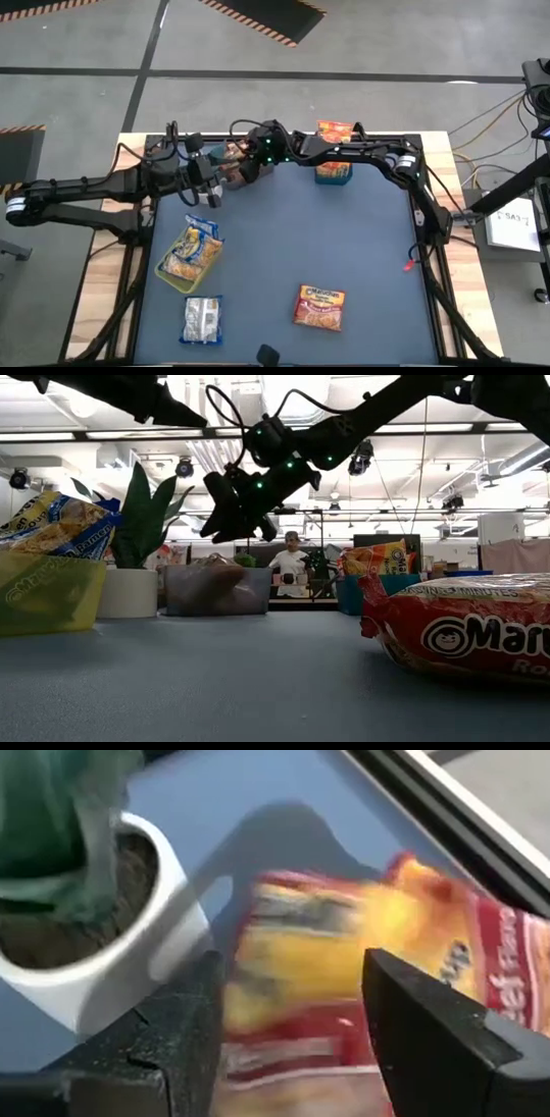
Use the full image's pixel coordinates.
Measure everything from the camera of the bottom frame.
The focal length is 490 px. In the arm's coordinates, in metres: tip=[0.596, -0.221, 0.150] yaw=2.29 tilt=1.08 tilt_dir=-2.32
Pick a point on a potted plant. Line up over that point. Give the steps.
Potted plant: pixel (88, 947)
Spot straight below the gripper: (323, 1063)
Offset right in the image ≈ -0.094 m
Offset up in the image ≈ 0.060 m
Image right, in the arm's axes = (cos(yaw), sin(yaw)) = (cos(2.29), sin(2.29)) = (-0.659, 0.752)
Image up, in the arm's axes = (-sin(yaw), cos(yaw)) = (-0.752, -0.659)
Move = offset right · image right + offset up · image up = -0.094 · (-0.659, 0.752) + 0.060 · (-0.752, -0.659) = (0.017, -0.110) m
Target = tip + move = (0.596, -0.221) + (0.017, -0.110) = (0.613, -0.331) m
Length of the move = √(0.017² + (-0.110)²) = 0.111 m
Lined up before the move (within 0.02 m)? 0.111 ≥ 0.02, so no
